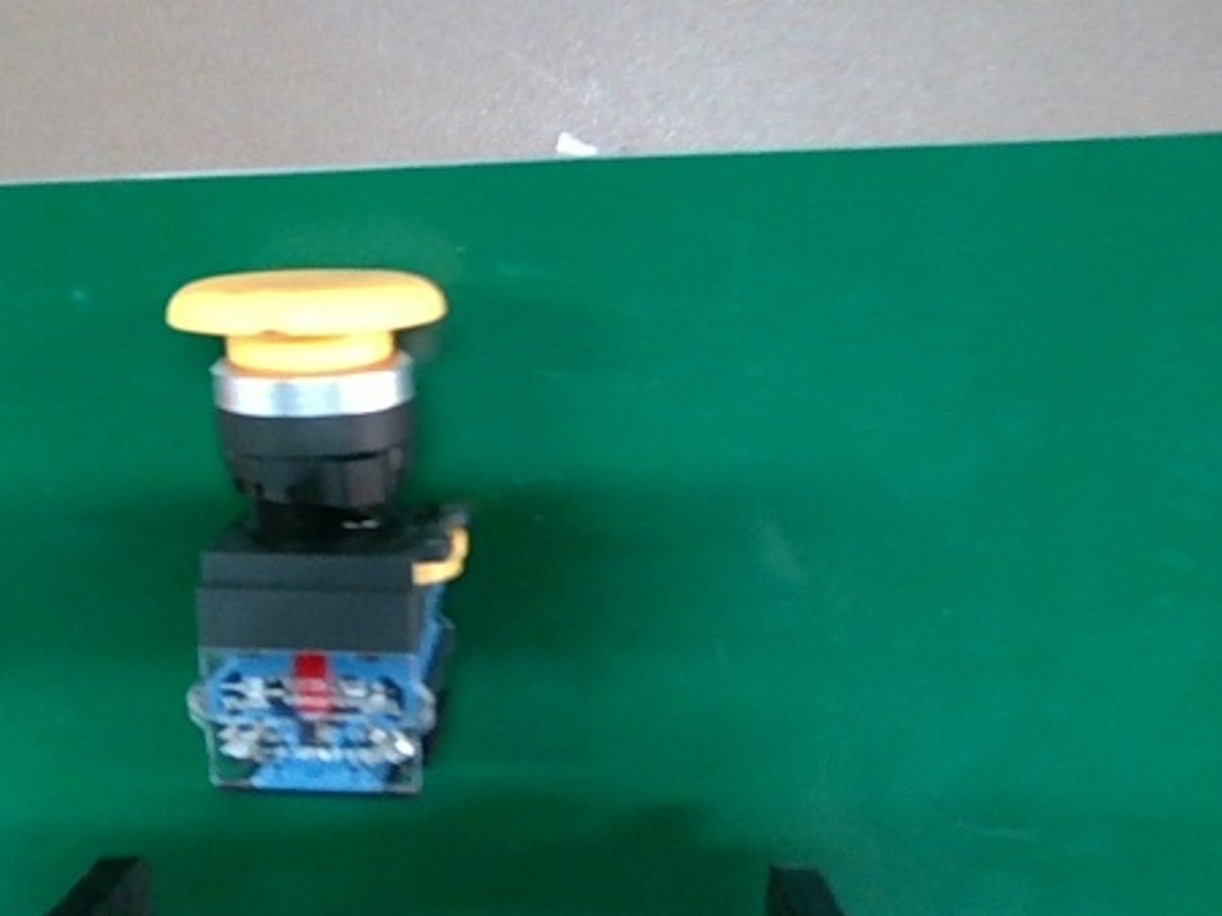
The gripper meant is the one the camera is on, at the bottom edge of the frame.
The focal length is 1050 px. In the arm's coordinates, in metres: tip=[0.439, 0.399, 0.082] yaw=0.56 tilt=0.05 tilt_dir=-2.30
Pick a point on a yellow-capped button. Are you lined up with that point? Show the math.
Yellow-capped button: at (288, 321)
Spot straight below the gripper: (480, 836)
Error right in the image ≈ -0.023 m
Error up in the image ≈ 0.088 m
Image right, in the arm's axes = (cos(yaw), sin(yaw)) = (cos(0.56), sin(0.56)) = (0.847, 0.531)
Image up, in the arm's axes = (-sin(yaw), cos(yaw)) = (-0.531, 0.847)
Move = error right * image right + error up * image up = -0.023 * (0.847, 0.531) + 0.088 * (-0.531, 0.847) = (-0.066, 0.062) m
New position = tip + move = (0.439, 0.399) + (-0.066, 0.062) = (0.373, 0.461) m
Length of the move = sqrt((-0.066)^2 + 0.062^2) = 0.091 m
Lined up (within 0.02 m)? 0.091 >= 0.02, so no
